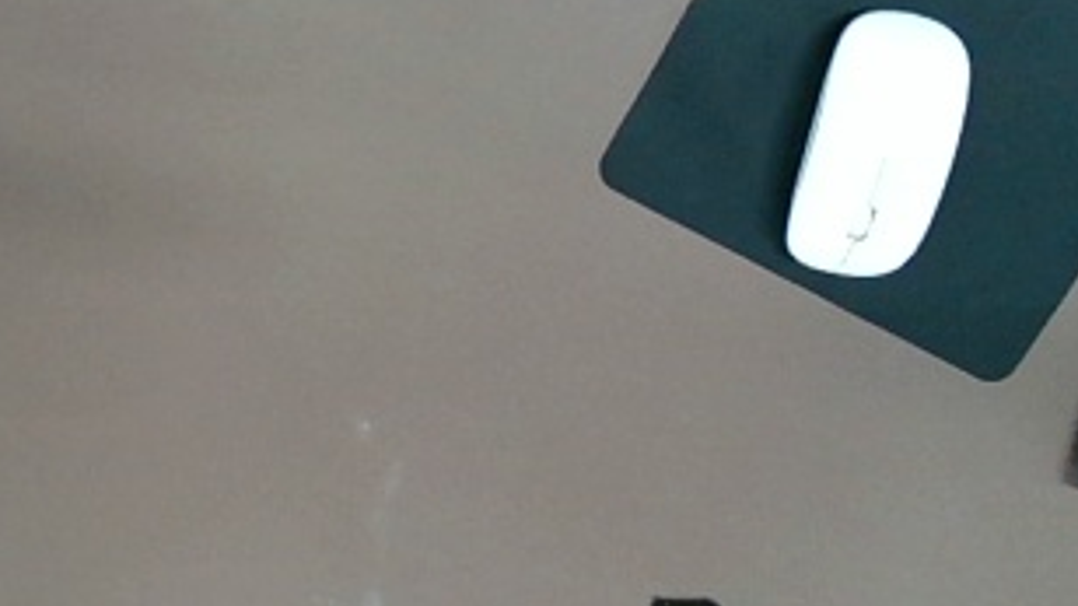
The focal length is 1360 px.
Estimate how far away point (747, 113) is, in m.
0.568
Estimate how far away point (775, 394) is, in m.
0.597
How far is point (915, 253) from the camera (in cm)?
57.9
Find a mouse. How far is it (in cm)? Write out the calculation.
Position in the image: (894, 99)
Edges: (846, 274), (917, 14)
Size in pixels = sqrt((917 - 846)^2 + (274 - 14)^2) = 270 px
Actual size: about 11.0 cm
Depth = focal length * actual size / size in pixels = 1360 * 11.0 / 270 = 55.4 cm
